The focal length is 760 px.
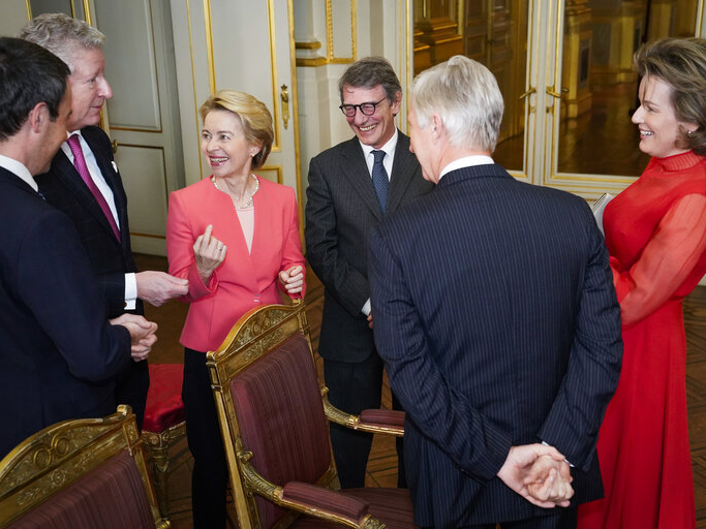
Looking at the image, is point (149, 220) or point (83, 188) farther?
point (149, 220)

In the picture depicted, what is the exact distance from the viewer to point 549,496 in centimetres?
160

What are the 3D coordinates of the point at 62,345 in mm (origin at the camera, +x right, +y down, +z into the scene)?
(-635, 177, 1672)

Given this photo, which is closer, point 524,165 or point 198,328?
point 198,328

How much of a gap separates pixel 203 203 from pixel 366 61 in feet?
2.37

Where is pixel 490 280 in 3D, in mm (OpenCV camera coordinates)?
(277, 32, 1540)

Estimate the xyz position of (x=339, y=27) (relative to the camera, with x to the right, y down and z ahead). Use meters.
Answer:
(-0.10, -1.80, 5.81)

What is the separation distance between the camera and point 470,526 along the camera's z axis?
1696 millimetres

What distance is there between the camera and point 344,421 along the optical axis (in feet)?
7.34

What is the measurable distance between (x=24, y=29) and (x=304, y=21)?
375 centimetres

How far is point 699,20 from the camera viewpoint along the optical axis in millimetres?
5062

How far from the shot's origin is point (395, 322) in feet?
5.09

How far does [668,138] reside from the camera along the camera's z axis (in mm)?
2092

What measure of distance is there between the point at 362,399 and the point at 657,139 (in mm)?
1285

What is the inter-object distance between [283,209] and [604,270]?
1.18 metres

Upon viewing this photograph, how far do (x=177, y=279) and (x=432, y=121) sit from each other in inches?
35.1

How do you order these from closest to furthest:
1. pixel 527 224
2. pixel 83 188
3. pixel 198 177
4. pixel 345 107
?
1. pixel 527 224
2. pixel 83 188
3. pixel 345 107
4. pixel 198 177

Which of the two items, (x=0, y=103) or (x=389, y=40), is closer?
(x=0, y=103)

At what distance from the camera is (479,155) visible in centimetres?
158

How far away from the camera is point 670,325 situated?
2.19m

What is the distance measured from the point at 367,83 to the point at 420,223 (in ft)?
3.55

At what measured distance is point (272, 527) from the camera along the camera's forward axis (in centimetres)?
194

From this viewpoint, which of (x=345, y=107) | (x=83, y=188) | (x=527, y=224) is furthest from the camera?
(x=345, y=107)
